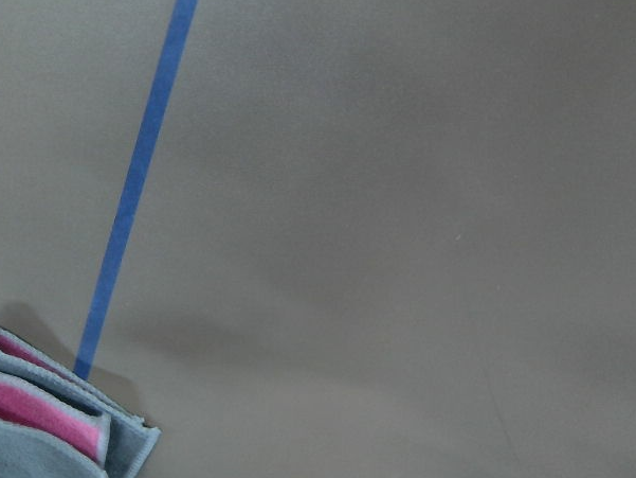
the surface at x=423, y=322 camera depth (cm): 25
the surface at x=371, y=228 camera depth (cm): 25
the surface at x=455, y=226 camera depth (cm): 24
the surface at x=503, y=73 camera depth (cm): 22
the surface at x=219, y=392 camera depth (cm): 28
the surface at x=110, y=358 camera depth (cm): 29
